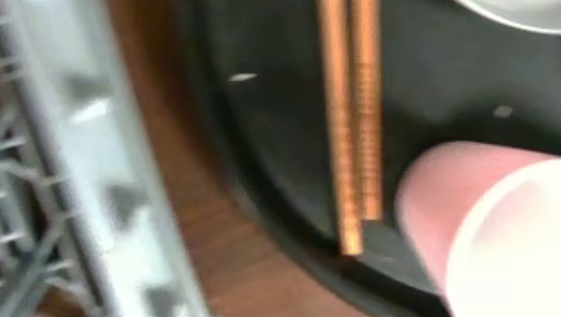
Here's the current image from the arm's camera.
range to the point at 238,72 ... 0.26 m
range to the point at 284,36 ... 0.25 m
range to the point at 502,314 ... 0.21 m
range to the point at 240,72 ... 0.26 m
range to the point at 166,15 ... 0.25 m
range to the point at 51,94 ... 0.15 m
